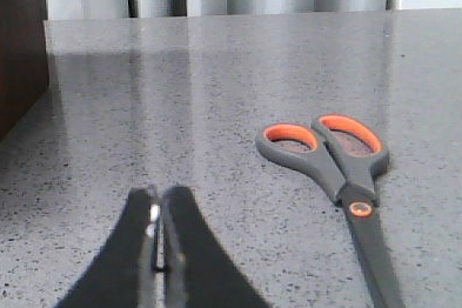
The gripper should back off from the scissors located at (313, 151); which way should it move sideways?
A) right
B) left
B) left
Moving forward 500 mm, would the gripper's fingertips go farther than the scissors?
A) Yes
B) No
A) Yes
